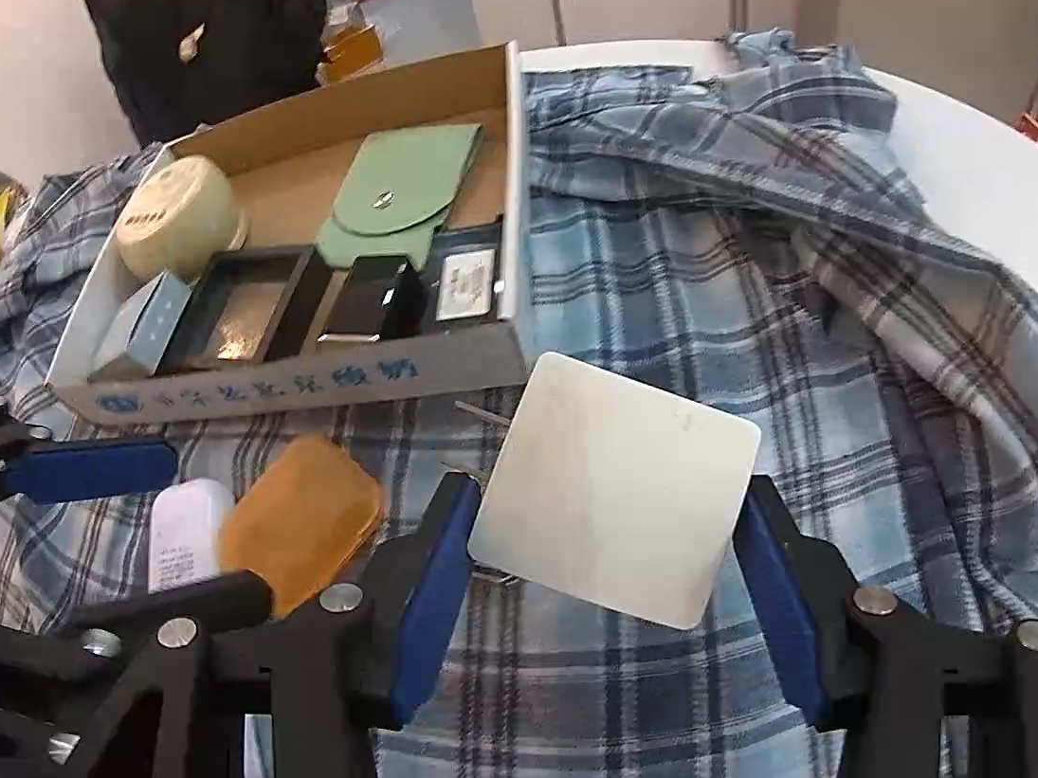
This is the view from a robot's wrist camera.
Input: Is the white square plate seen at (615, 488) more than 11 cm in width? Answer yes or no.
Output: No.
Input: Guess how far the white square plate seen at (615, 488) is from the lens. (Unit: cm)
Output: 10.8 cm.
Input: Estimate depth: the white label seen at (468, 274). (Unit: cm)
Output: 21.7 cm.
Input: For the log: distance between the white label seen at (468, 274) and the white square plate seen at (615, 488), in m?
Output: 0.132 m.
